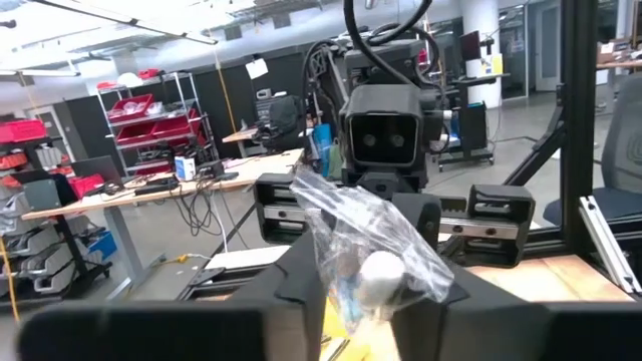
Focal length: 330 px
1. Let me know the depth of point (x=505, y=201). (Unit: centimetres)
20.1 centimetres or so.
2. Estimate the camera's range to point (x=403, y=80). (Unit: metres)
Looks like 0.248 metres.
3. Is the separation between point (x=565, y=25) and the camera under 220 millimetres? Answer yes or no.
no
